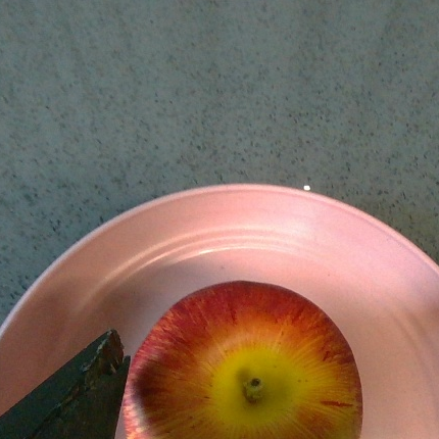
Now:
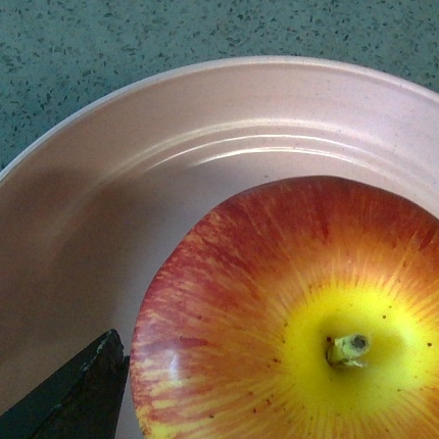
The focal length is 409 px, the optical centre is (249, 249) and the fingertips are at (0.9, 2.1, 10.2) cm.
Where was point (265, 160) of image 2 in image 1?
[221, 256]
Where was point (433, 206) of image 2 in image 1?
[349, 278]
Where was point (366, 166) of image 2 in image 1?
[296, 254]
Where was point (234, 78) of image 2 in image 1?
[192, 203]
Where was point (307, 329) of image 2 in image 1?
[228, 377]
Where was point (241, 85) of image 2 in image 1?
[196, 206]
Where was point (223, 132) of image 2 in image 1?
[188, 239]
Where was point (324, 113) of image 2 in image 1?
[260, 219]
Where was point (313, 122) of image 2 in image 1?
[253, 225]
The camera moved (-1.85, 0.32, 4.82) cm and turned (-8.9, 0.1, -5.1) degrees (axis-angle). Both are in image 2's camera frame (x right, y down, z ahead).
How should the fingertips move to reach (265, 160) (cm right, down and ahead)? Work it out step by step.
Match in image 1: (221, 256)
Lens distortion: small
Without the rotation = (221, 256) rotated by (8.9, -0.1, 5.1) degrees = (222, 190)
Parallax in x = 222 − 265 = -43 px
Pixels from centre = 222 − 249 = -27 px
Depth = (focal length × move right − pixels from centre × move ahead) / parallax = (409 × (-1.85) − (-27) × 4.82) / (-43) = (-756.65 − (-130.14)) / (-43) = -626.51 / (-43) = 14.6 cm
Right of the camera = (x − centre x) × depth / focal length = (265 − 249) × 14.6 / 409 = 0.6 cm
Down from the camera = (y − centre y) × depth / focal length = (160 − 249) × 14.6 / 409 = -3.2 cm
From the fingertips = (right, down, depth) − fingertips = (0.6, -3.2, 14.6) − (0.9, 2.1, 10.2) = (-0.3, -5.3, 4.4) cm
Would the fingertips close on that exact spot? no
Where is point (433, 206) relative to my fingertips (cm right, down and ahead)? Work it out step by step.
Match in image 1: (349, 278)
Lens distortion: small
Without the rotation = (349, 278) rotated by (8.9, -0.1, 5.1) degrees = (348, 223)
Parallax in x = 348 − 433 = -85 px
Pixels from centre = 348 − 249 = 99 px
Depth = (focal length × move right − pixels from centre × move ahead) / parallax = (409 × (-1.85) − 99 × 4.82) / (-85) = (-756.65 − 477.18) / (-85) = -1233.83 / (-85) = 14.5 cm
Right of the camera = (x − centre x) × depth / focal length = (433 − 249) × 14.5 / 409 = 6.5 cm
Down from the camera = (y − centre y) × depth / focal length = (206 − 249) × 14.5 / 409 = -1.5 cm
From the fingertips = (right, down, depth) − fingertips = (6.5, -1.5, 14.5) − (0.9, 2.1, 10.2) = (5.6, -3.6, 4.3) cm
Would the fingertips close on that exact spot? no
